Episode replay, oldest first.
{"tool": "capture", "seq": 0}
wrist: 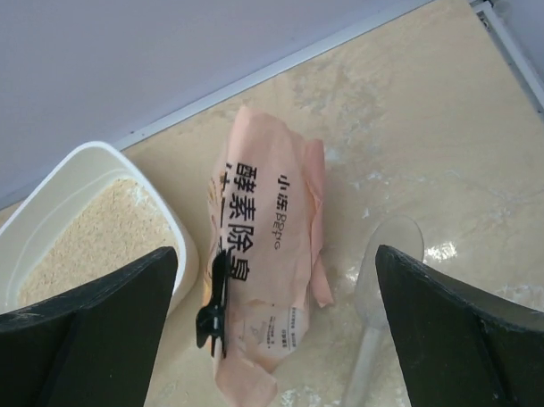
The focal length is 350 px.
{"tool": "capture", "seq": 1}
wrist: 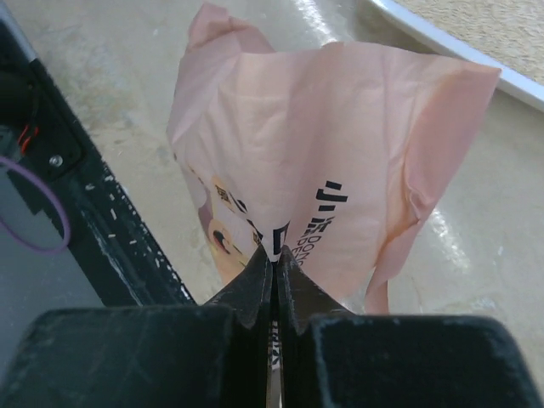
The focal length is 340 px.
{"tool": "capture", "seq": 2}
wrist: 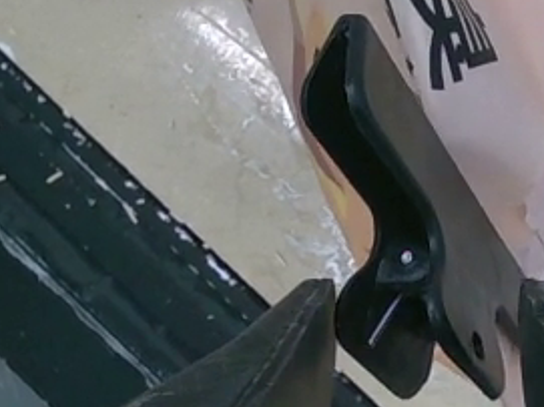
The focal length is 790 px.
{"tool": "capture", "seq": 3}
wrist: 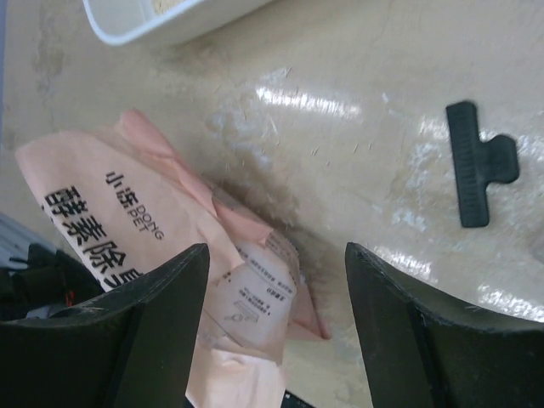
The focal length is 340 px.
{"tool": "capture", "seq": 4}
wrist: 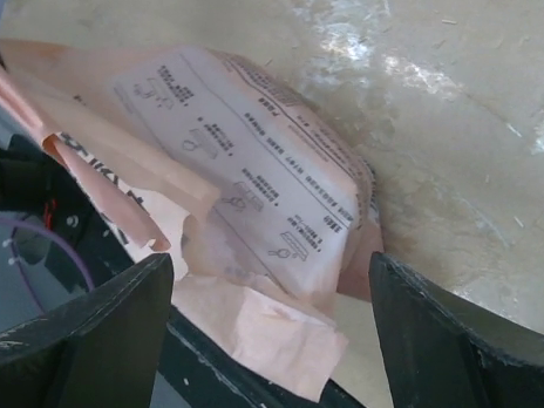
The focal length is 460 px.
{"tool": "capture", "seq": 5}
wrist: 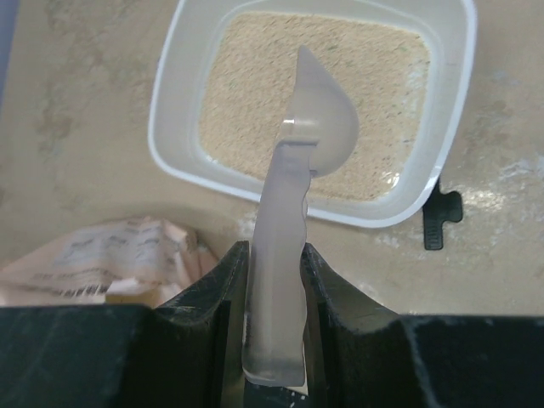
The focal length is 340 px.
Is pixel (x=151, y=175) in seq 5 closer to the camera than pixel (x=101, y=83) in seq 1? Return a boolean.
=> False
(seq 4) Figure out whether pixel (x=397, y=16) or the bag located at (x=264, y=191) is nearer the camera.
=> bag located at (x=264, y=191)
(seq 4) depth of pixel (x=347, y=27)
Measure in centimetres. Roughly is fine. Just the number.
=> 37
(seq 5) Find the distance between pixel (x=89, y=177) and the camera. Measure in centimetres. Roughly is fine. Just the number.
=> 56
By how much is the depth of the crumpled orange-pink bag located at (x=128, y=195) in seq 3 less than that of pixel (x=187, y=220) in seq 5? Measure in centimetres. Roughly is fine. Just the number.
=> 24
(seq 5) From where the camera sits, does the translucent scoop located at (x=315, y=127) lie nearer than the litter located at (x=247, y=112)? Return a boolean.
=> True
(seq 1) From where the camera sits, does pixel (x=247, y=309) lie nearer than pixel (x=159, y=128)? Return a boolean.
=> True
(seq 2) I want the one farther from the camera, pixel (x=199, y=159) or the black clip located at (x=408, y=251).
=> pixel (x=199, y=159)
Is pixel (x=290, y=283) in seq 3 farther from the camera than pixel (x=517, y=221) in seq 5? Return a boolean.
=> False
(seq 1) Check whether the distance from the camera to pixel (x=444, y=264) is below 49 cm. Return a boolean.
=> True
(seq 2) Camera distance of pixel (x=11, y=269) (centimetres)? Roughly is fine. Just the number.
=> 40
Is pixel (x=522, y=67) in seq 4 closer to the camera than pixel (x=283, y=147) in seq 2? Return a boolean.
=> True
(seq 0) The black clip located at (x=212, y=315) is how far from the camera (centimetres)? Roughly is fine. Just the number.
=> 27
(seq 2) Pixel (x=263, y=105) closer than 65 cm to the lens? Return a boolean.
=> True
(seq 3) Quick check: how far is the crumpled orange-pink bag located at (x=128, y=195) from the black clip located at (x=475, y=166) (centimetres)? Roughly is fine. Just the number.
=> 27
